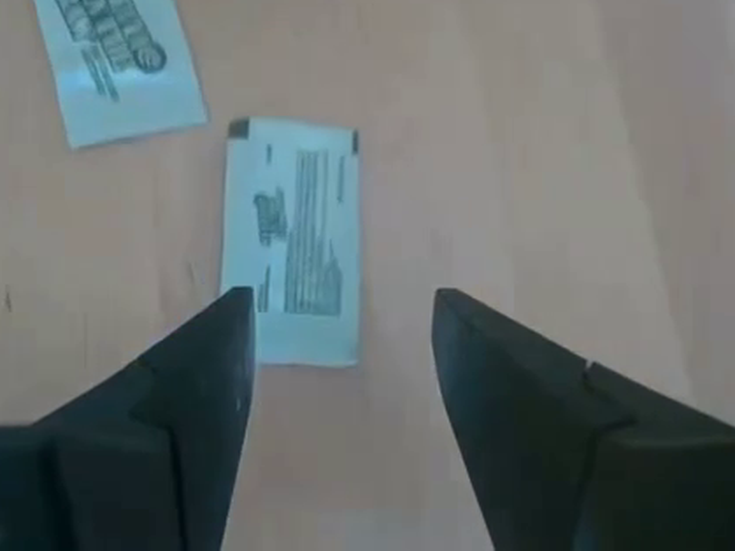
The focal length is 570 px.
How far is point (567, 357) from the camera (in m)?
0.078
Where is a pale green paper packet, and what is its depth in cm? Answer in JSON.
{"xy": [123, 71], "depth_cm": 14.6}
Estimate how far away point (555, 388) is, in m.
0.069
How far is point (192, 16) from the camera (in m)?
0.154
